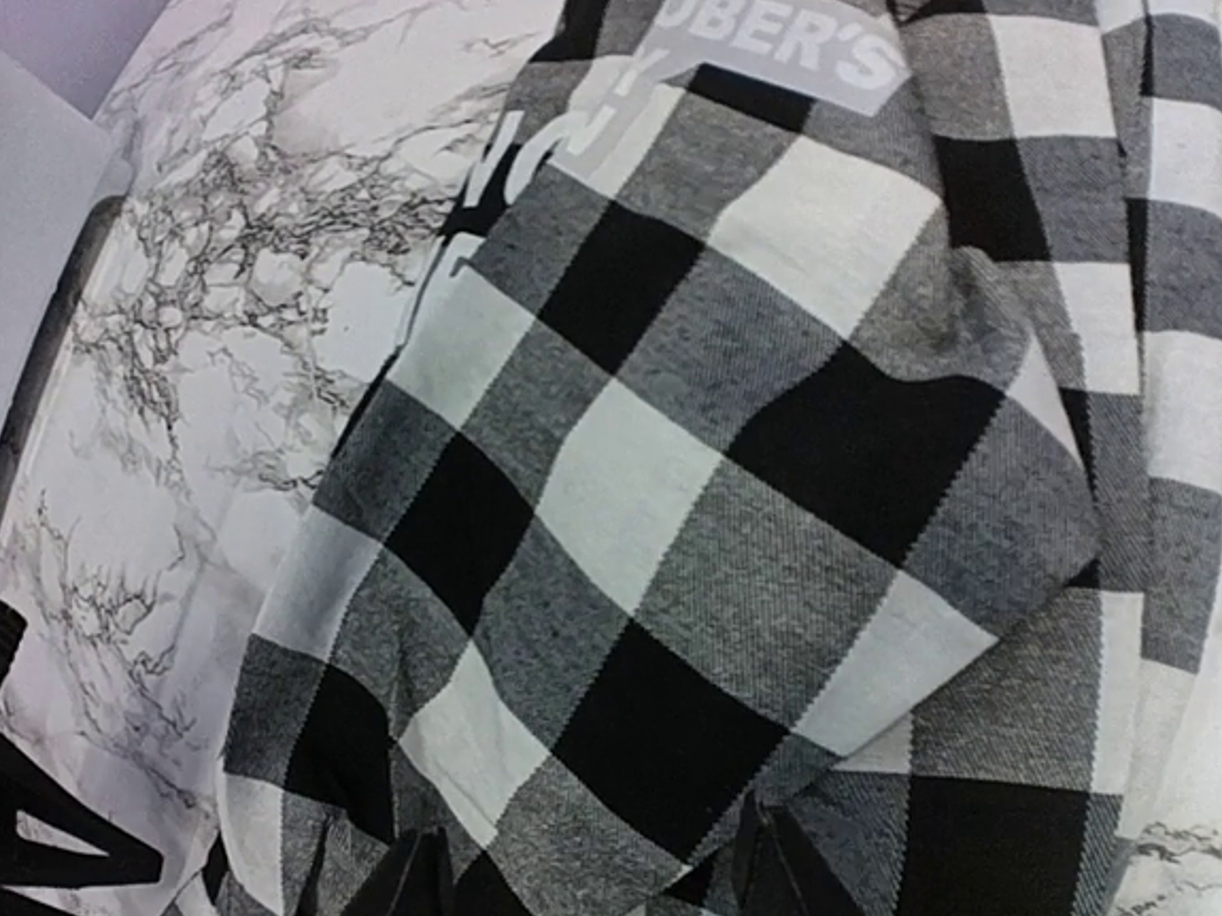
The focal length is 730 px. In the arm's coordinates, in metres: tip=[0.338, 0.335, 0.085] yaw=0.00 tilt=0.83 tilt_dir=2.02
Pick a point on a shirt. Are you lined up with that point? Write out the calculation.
Shirt: pixel (755, 477)
Going straight down, the gripper lands at: (673, 813)
Error right in the image ≈ 0.022 m
Error up in the image ≈ 0.061 m
Image right, in the arm's axes = (cos(yaw), sin(yaw)) = (cos(0.00), sin(0.00)) = (1.000, 0.000)
Image up, in the arm's axes = (-sin(yaw), cos(yaw)) = (0.000, 1.000)
Move = error right · image right + error up · image up = 0.022 · (1.000, 0.000) + 0.061 · (0.000, 1.000) = (0.022, 0.061) m
Goal = tip + move = (0.338, 0.335) + (0.022, 0.061) = (0.360, 0.396) m
Distance to move = √(0.022² + 0.061²) = 0.065 m
Lined up (within 0.02 m)? 0.065 ≥ 0.02, so no
